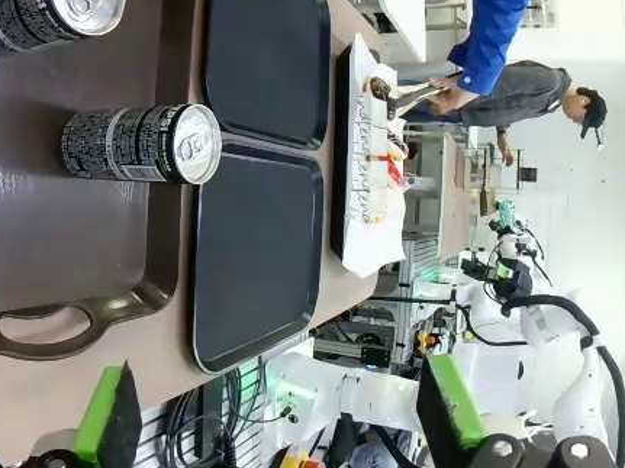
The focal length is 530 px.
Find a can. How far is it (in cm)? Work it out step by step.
Position in the image: (167, 142)
Opposite edges: (141, 109), (141, 180)
Size in the image = 180 − 109 = 71 px
True size ≈ 4.6 cm
Depth = focal length × true size ÷ size in the image = 530 × 4.6 ÷ 71 = 34.3 cm
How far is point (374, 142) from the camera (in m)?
0.927
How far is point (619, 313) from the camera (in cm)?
379.1
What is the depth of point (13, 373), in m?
0.344
